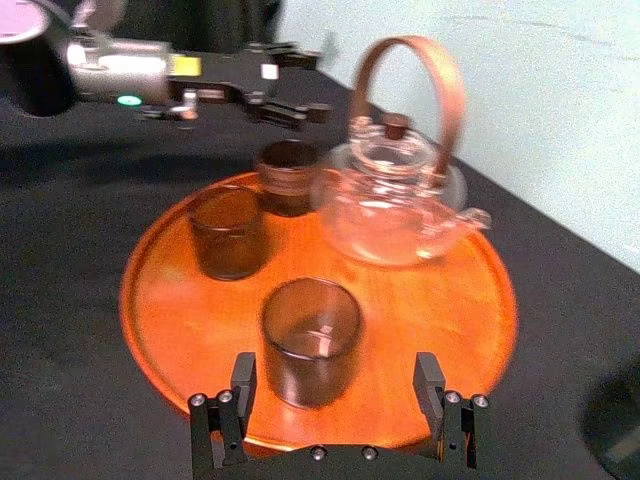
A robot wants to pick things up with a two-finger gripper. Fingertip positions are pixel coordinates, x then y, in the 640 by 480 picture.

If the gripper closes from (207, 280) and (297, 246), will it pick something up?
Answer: No

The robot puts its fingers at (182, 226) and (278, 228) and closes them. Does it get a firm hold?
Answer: Yes

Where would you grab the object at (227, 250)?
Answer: [[180, 239], [277, 227]]

